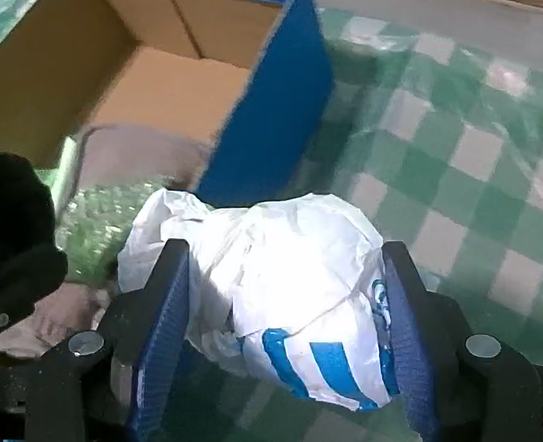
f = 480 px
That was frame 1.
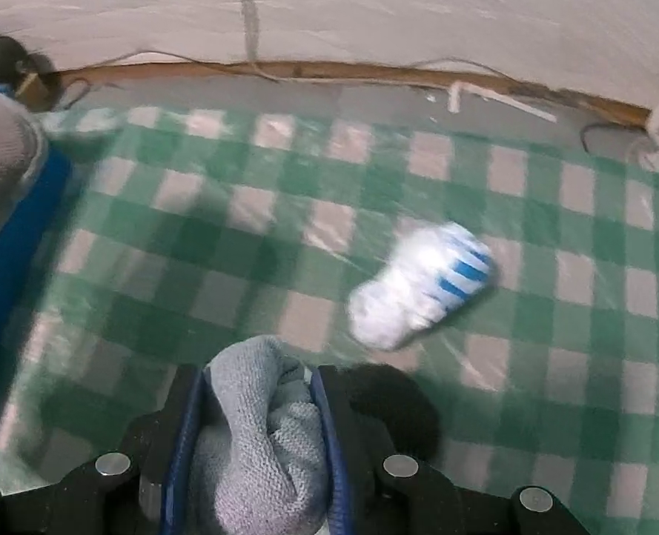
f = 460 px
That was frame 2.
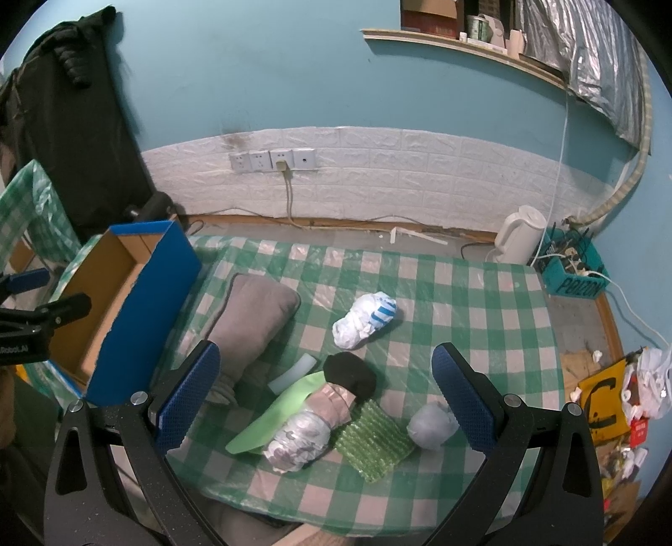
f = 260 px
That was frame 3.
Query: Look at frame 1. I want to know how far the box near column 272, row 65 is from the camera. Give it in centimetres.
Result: 25.0 cm
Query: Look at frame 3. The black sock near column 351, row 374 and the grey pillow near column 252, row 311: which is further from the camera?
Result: The grey pillow
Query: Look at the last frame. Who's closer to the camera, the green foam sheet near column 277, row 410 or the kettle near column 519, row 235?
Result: The green foam sheet
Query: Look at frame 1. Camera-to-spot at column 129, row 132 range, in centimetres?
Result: 35.8 cm
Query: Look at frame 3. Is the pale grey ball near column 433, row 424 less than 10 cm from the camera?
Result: No
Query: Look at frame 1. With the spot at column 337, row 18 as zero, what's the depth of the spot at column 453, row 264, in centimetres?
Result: -7.6 cm
